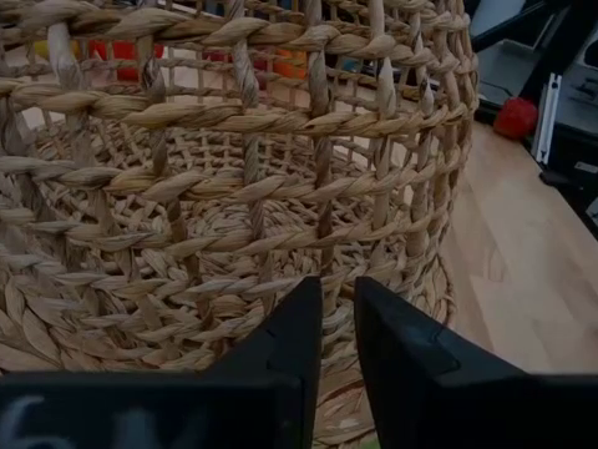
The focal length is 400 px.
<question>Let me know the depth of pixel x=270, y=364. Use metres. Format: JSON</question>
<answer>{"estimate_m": 0.061}</answer>
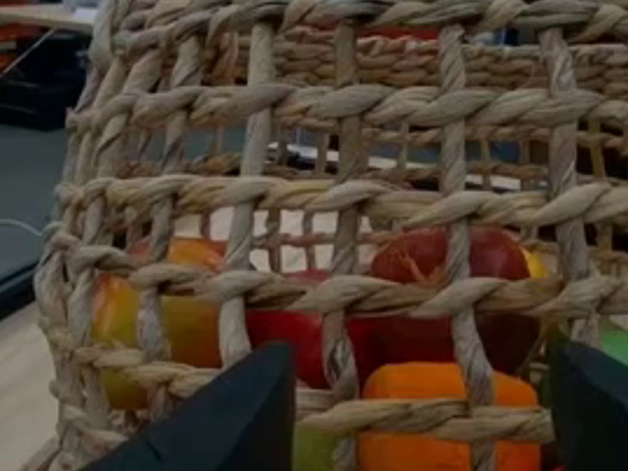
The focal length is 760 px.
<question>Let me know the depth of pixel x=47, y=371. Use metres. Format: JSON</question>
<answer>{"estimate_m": 0.451}</answer>
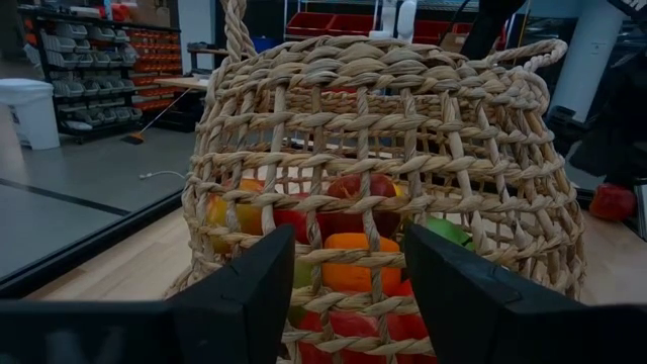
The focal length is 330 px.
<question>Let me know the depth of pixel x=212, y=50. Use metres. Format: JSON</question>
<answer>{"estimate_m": 4.869}</answer>
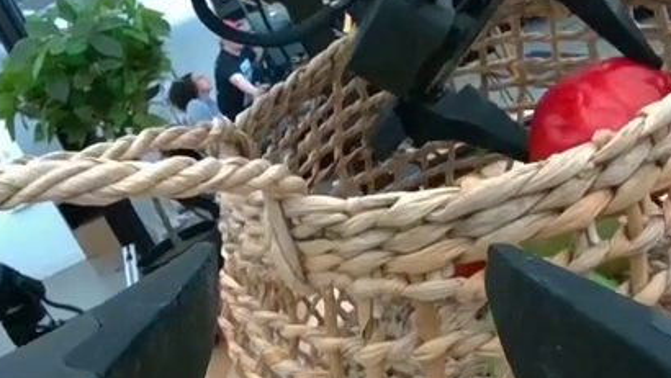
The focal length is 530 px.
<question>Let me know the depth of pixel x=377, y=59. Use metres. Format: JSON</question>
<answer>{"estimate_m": 0.253}</answer>
